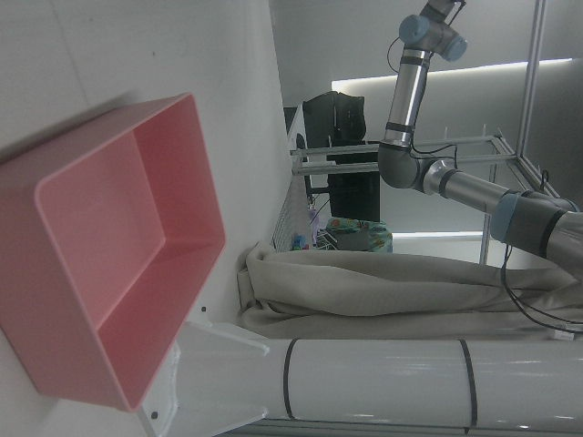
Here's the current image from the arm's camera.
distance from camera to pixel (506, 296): 1.008 m
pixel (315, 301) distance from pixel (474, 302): 0.381 m
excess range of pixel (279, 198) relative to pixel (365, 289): 0.565 m
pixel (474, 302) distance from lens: 1.009 m
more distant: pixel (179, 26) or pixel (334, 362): pixel (179, 26)
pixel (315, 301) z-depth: 0.989 m
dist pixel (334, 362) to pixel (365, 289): 0.386 m
